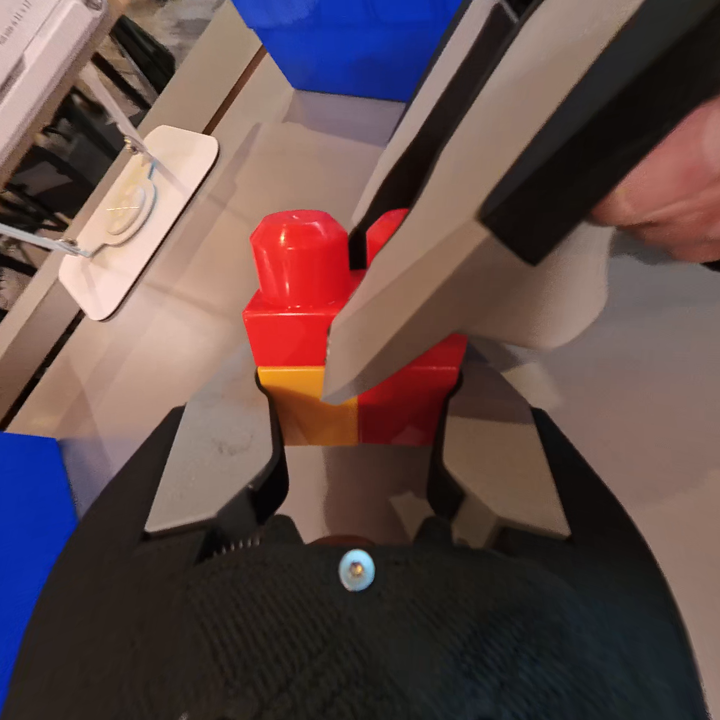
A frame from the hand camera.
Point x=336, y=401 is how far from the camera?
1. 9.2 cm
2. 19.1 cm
1.
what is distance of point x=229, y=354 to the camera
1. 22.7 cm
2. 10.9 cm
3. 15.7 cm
1.
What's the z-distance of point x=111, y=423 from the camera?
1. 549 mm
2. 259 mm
2.
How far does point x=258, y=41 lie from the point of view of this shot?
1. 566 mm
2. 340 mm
2.
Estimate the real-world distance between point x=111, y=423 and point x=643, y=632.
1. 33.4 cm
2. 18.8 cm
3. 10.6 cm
1.
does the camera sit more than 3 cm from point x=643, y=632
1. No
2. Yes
2.
